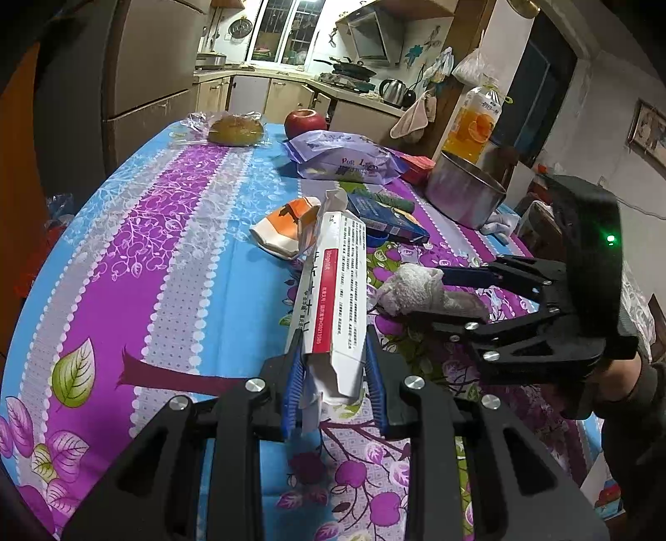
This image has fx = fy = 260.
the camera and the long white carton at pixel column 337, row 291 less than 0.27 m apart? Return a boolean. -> True
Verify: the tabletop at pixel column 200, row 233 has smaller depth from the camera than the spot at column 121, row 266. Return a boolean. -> False
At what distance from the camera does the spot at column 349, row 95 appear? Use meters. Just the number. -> 1.23
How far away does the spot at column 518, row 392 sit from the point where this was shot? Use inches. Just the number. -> 7
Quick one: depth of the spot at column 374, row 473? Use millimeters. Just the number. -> 113
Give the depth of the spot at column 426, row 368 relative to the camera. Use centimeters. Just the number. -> 18
